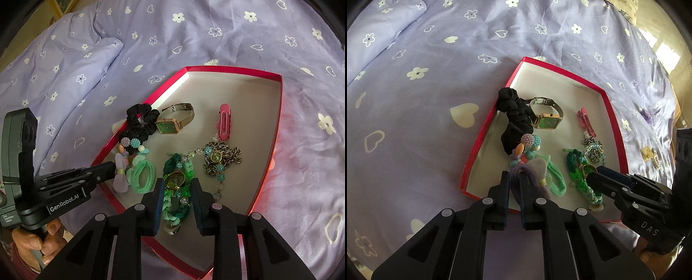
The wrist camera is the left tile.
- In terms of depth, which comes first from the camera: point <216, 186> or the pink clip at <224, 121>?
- It's point <216, 186>.
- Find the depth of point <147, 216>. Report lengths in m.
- Roughly 0.074 m from the viewpoint.
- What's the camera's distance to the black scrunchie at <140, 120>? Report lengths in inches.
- 8.2 in or so.
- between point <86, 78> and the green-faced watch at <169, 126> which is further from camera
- It would be point <86, 78>.
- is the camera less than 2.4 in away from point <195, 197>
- no
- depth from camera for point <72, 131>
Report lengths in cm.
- 32.4 cm from the camera.
